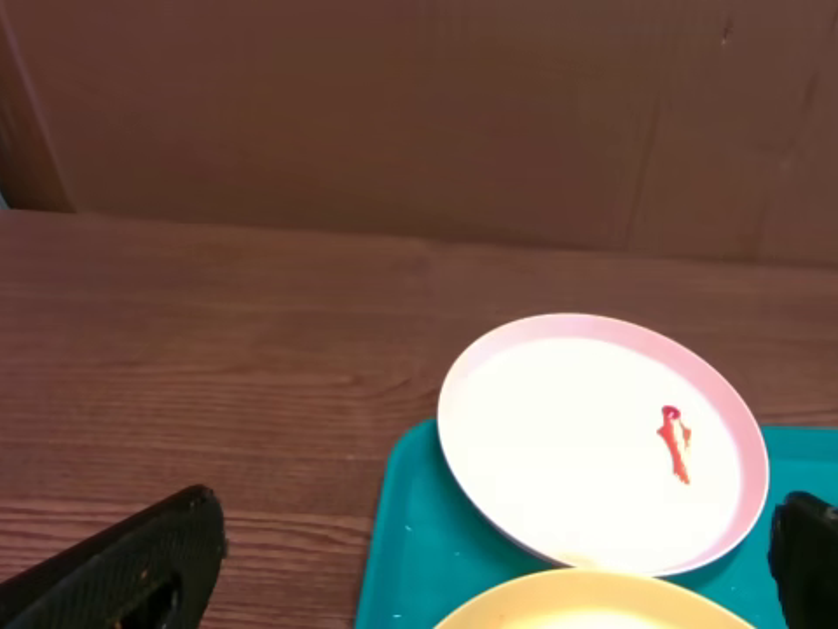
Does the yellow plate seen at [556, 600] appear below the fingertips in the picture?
yes

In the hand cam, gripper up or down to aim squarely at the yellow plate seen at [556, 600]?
down

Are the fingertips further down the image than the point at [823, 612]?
no

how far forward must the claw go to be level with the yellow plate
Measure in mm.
95

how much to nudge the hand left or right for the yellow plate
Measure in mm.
right 25

